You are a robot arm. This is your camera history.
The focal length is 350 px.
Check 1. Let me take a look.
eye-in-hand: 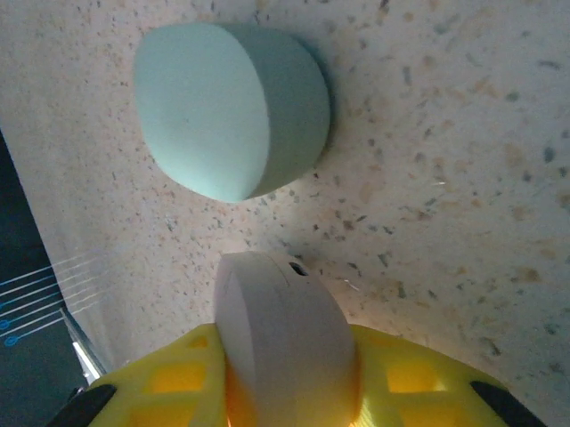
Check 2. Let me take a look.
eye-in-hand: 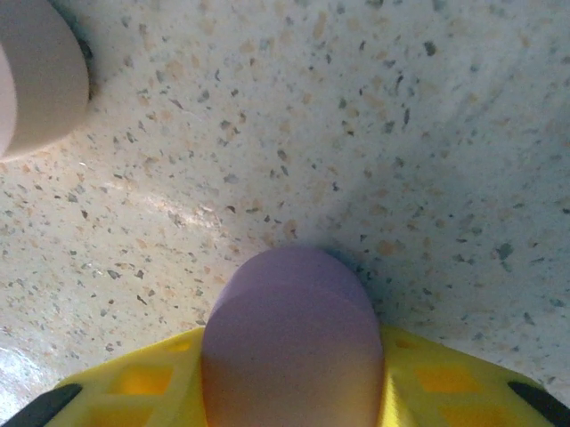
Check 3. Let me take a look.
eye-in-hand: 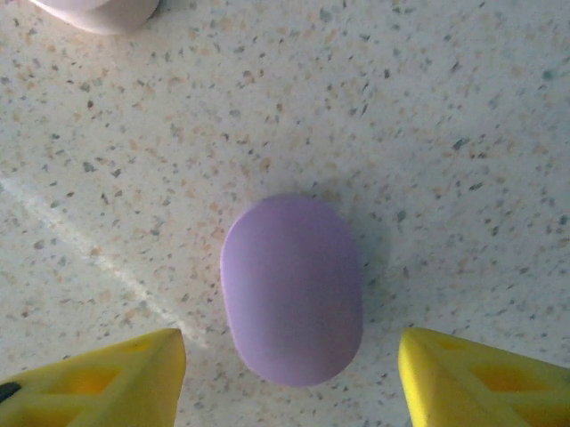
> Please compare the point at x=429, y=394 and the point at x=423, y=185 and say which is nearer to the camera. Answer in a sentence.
Of the point at x=429, y=394 and the point at x=423, y=185, nearest the camera position is the point at x=429, y=394.
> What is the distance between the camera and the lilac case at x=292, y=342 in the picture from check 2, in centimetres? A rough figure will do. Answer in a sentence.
The lilac case at x=292, y=342 in the picture from check 2 lies at roughly 7 centimetres from the camera.
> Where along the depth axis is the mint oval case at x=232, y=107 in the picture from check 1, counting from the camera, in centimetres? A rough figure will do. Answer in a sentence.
By my estimate, the mint oval case at x=232, y=107 in the picture from check 1 is 7 centimetres from the camera.
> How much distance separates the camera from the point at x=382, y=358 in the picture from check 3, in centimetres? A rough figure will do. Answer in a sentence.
The picture puts the point at x=382, y=358 in the picture from check 3 at a depth of 13 centimetres.
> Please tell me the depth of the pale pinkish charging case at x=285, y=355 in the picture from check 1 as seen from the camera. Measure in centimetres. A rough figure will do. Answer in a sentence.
Seen from the camera, the pale pinkish charging case at x=285, y=355 in the picture from check 1 lies at a depth of 7 centimetres.
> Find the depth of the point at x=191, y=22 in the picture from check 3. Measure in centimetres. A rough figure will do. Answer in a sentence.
By my estimate, the point at x=191, y=22 in the picture from check 3 is 11 centimetres from the camera.
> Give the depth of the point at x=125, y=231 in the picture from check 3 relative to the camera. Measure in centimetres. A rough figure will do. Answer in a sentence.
Along the camera's viewing axis, the point at x=125, y=231 in the picture from check 3 is 12 centimetres out.
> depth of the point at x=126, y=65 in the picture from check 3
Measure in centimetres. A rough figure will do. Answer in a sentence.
The camera sees the point at x=126, y=65 in the picture from check 3 at a depth of 12 centimetres.
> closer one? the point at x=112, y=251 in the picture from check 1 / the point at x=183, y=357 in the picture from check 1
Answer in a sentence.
For the point at x=112, y=251 in the picture from check 1 versus the point at x=183, y=357 in the picture from check 1, closer to the camera is the point at x=183, y=357 in the picture from check 1.
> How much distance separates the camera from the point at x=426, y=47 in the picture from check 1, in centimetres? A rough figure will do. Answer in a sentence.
In camera coordinates, the point at x=426, y=47 in the picture from check 1 has a depth of 7 centimetres.
